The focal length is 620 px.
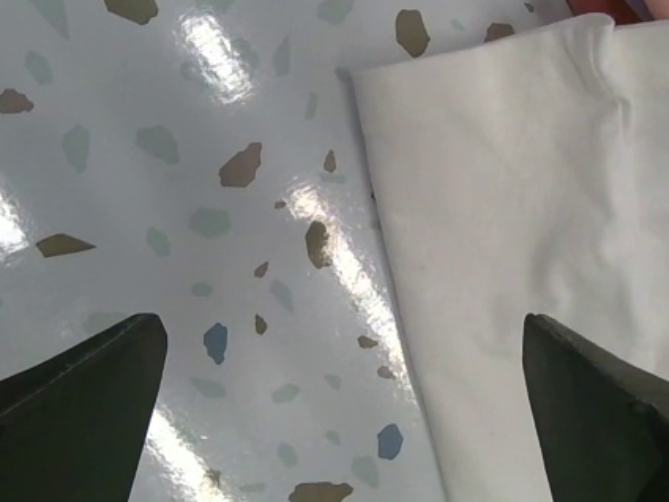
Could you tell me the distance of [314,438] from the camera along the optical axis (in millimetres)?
257

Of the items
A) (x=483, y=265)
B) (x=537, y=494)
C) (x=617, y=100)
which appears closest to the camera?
(x=617, y=100)

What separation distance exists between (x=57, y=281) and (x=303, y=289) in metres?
0.089

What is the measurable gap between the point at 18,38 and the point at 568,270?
0.229 m

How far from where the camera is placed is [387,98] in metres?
0.244

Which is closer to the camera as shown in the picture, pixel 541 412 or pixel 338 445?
pixel 541 412

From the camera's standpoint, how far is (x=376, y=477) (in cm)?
26.7

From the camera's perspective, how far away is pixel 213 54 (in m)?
0.226

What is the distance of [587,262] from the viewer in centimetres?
25.1

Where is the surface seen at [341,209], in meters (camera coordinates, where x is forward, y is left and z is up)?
(0.246, -0.003, 0.017)

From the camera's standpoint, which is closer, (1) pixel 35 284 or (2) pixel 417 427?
(1) pixel 35 284

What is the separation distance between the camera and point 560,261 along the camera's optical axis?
26.3 centimetres

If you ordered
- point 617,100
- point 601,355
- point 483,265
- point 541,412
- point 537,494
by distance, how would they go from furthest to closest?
point 537,494, point 483,265, point 617,100, point 541,412, point 601,355

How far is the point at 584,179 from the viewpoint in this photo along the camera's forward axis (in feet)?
0.787

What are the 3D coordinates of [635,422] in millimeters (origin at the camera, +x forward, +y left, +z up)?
(85, -43, -24)

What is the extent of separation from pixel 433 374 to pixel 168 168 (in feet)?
0.454

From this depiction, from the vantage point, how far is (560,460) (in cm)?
11.8

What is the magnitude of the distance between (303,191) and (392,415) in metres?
0.103

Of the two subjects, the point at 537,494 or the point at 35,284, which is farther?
the point at 537,494

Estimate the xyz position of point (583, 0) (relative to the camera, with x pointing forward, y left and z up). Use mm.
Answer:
(246, -104, 105)

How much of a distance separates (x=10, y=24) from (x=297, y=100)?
100mm

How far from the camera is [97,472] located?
0.116m

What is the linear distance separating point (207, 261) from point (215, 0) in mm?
96
